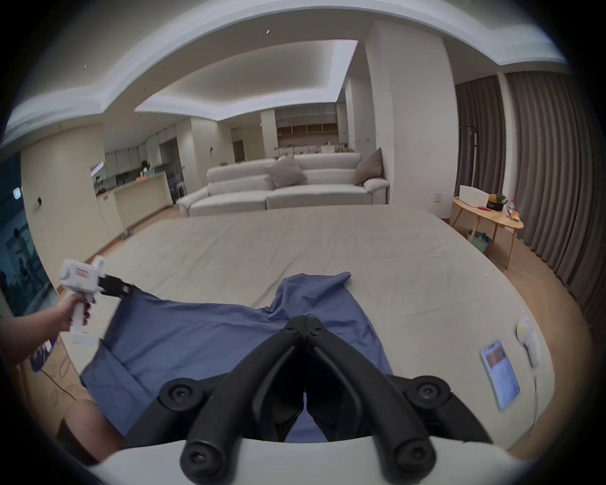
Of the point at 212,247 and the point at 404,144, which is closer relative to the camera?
the point at 212,247

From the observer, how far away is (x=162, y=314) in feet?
1.153

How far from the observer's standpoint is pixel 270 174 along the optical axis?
223.4 centimetres

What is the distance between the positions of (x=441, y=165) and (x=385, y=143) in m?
0.646

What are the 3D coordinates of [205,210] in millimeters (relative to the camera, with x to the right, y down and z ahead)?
(-1258, -421, 2082)

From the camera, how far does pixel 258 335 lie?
1.033 feet

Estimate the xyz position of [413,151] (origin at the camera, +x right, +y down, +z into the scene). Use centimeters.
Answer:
(107.6, -88.1, 138.1)

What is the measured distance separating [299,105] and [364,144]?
293.2 cm

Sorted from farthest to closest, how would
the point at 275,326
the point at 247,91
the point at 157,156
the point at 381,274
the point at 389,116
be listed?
the point at 157,156 → the point at 247,91 → the point at 389,116 → the point at 381,274 → the point at 275,326

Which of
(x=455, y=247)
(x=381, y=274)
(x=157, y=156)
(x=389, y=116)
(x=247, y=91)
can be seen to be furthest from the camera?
(x=157, y=156)

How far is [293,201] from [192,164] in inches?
163.64

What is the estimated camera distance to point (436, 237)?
1.917 feet

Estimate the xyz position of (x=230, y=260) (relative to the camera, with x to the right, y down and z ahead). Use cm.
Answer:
(-24.0, 6.0, 56.9)

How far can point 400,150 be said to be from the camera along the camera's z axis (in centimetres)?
140.1

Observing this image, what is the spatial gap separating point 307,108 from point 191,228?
5.459 m

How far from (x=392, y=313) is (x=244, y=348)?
0.307 meters

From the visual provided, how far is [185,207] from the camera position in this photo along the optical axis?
2085 millimetres

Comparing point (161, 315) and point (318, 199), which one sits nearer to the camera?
point (161, 315)

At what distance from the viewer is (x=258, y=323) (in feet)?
1.111

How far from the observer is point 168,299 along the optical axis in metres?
0.404

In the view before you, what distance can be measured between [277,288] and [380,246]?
37.0cm

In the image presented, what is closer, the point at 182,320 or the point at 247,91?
the point at 182,320

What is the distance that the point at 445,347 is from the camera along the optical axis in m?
0.232
